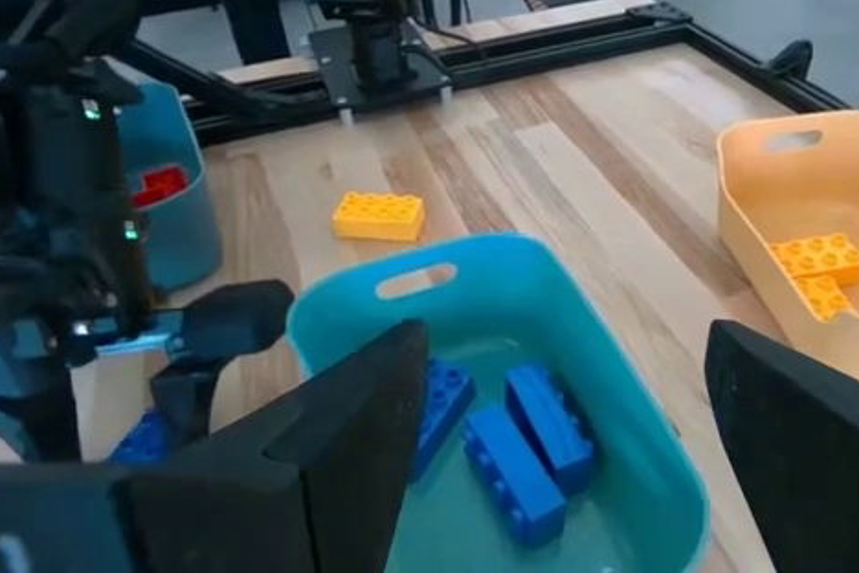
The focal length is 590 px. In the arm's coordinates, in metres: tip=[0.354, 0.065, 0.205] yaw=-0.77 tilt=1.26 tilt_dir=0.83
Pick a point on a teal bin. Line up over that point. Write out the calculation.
Teal bin: pixel (470, 287)
Going straight down, the gripper lands: below the picture
Gap right in the picture ≈ -0.052 m
Gap up in the picture ≈ 0.187 m
Picture right, in the arm's axes = (cos(yaw), sin(yaw)) = (cos(-0.77), sin(-0.77)) = (0.718, -0.696)
Picture up, in the arm's axes = (-sin(yaw), cos(yaw)) = (0.696, 0.718)
Move = gap right × picture right + gap up × picture up = -0.052 × (0.718, -0.696) + 0.187 × (0.696, 0.718) = (0.093, 0.170) m
Goal = tip + move = (0.354, 0.065) + (0.093, 0.170) = (0.447, 0.235) m
Length of the move = √(0.093² + 0.170²) = 0.194 m
Lined up already (within 0.02 m)? 0.194 ≥ 0.02, so no
